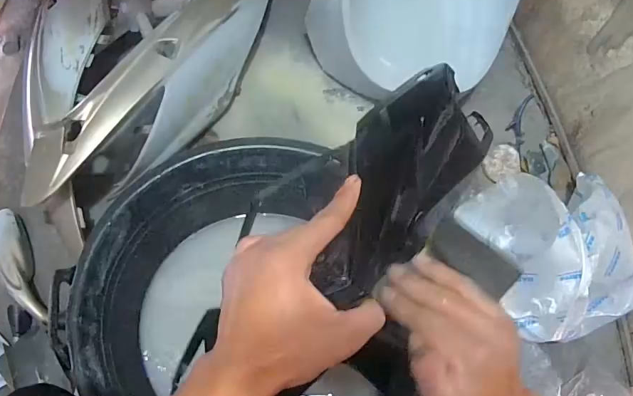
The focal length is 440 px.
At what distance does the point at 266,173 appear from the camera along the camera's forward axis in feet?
1.97

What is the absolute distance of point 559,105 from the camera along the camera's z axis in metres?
0.87

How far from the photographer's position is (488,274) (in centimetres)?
28.9

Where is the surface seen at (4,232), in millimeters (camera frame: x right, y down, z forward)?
(-537, 60, 612)

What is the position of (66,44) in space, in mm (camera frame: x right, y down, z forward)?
(-456, -271, 664)

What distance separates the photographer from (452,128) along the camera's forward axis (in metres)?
0.35

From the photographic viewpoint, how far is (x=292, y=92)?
0.85 m

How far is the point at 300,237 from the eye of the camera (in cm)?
26.9

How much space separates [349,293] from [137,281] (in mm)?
406

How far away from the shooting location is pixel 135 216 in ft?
1.76

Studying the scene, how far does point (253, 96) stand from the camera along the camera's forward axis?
2.802 feet

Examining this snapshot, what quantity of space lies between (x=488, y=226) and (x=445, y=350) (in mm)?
485

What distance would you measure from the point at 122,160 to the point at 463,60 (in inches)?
26.25

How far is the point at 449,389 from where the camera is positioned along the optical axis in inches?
10.10

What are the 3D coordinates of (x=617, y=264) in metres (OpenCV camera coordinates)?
(0.457, 0.104, 0.551)

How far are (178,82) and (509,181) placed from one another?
55.0cm
